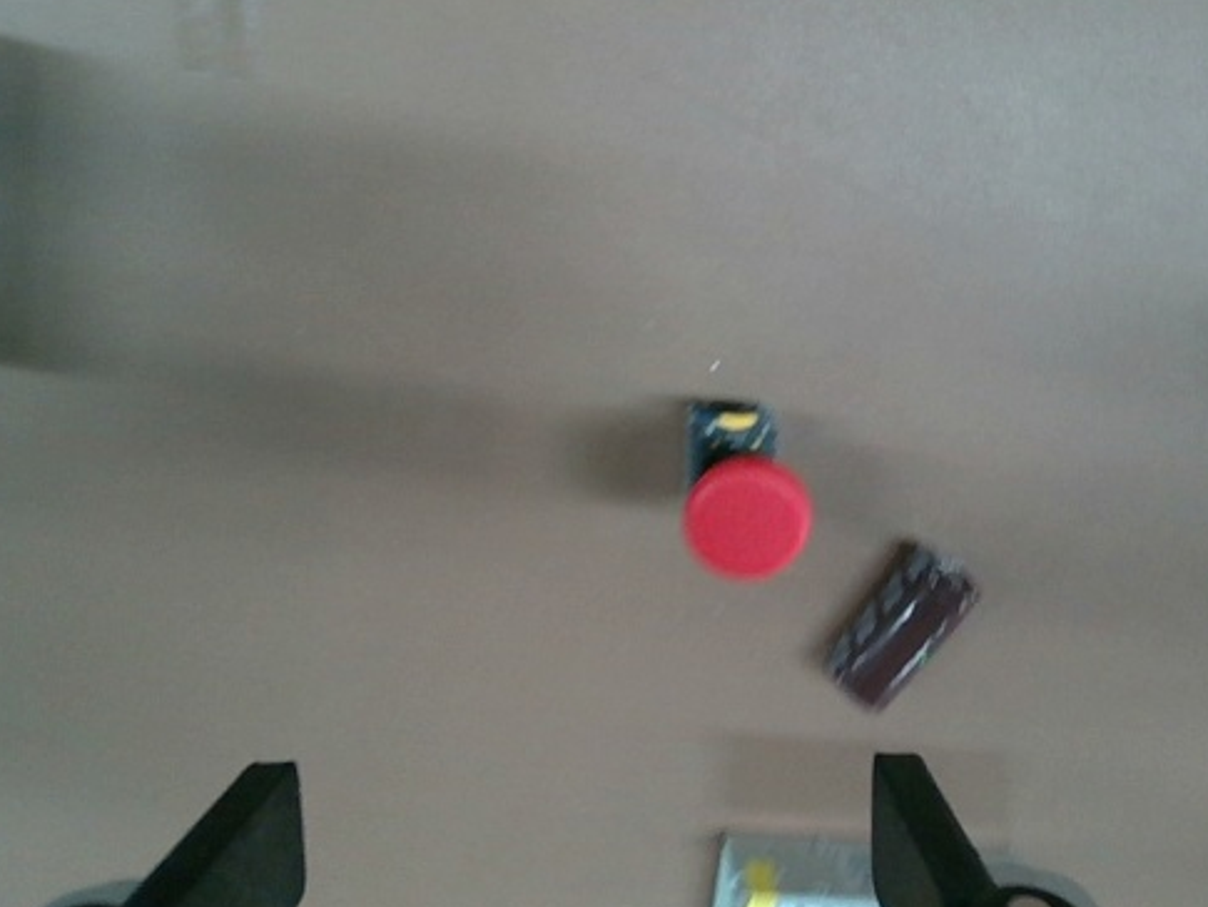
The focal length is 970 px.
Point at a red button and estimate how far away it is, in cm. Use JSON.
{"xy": [748, 509], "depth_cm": 28.7}
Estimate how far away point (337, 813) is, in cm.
39.9
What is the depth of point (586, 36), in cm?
31.6
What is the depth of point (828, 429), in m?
0.36
